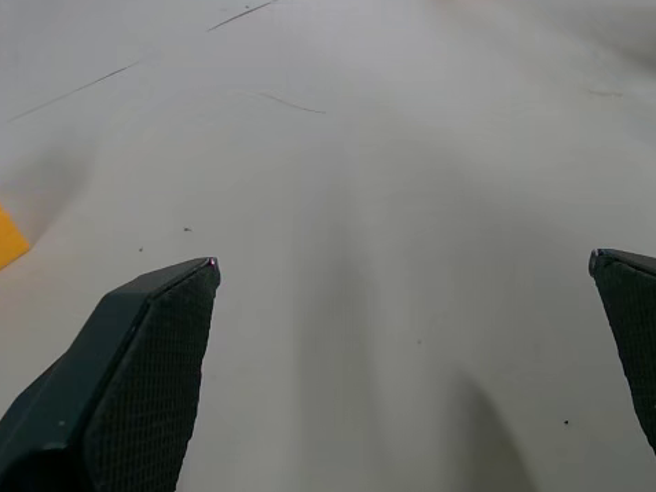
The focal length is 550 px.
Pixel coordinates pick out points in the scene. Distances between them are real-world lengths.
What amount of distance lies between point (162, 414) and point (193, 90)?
0.619ft

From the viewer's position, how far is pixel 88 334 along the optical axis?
7.0 centimetres

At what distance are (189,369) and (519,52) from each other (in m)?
0.22

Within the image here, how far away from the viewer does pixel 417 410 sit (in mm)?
129

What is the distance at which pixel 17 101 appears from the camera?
0.24 meters

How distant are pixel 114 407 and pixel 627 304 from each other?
7.9 centimetres

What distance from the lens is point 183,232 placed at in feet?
0.59

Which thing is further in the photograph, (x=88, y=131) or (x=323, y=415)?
(x=88, y=131)

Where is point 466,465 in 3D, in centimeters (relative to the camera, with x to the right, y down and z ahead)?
(3.1, 4.9, 11.9)

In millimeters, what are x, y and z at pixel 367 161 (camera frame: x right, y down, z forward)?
(15, -31, 198)

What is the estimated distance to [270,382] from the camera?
0.451ft

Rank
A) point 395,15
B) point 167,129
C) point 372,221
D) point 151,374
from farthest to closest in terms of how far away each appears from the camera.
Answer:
1. point 395,15
2. point 167,129
3. point 372,221
4. point 151,374

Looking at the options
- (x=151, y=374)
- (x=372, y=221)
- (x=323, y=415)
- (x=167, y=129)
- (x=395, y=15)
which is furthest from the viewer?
(x=395, y=15)

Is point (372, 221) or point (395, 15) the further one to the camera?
point (395, 15)

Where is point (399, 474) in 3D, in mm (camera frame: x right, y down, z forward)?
(16, 51, 119)

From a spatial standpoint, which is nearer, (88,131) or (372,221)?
(372,221)

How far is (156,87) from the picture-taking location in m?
0.24

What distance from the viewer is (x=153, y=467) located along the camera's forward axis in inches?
2.82

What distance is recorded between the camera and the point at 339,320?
149 millimetres

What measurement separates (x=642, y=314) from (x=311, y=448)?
77 mm

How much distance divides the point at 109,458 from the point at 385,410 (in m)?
0.08

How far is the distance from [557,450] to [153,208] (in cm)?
14.5

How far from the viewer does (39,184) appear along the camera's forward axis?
0.658 ft
